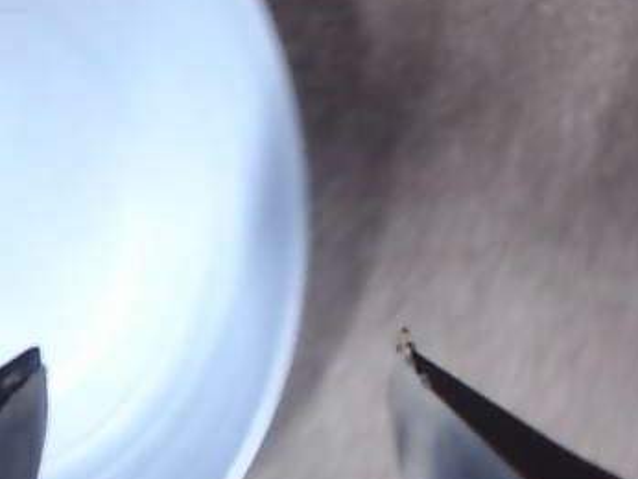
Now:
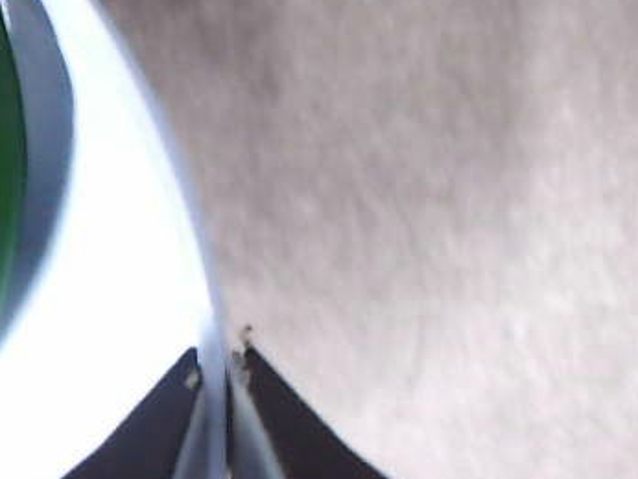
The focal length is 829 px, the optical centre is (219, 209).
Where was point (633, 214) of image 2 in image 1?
[490, 281]
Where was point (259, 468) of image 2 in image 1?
on the gripper
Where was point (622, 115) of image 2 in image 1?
[511, 172]
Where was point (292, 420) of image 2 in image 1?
on the gripper
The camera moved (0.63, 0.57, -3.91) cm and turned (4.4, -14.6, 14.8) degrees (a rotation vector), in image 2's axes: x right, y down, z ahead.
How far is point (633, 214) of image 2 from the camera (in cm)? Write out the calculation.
In image 1: (490, 281)
Lens distortion: small
With the camera's turn undone = (490, 281) rotated by (-4.4, 14.6, -14.8) degrees = (772, 247)
Shift in x = 772 - 633 = 139 px
Pixels from centre = 772 - 219 = 553 px
Depth = (focal length * move right - pixels from centre * move ahead) / shift = (829 * 0.63 - 553 * (-3.91)) / 139 = (522.27 - (-2162.23)) / 139 = 2684.5 / 139 = 19.3 cm
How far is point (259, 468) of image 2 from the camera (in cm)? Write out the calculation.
In image 1: it moves with the camera, so can't triangulate
Depth by eye: about 9.8 cm
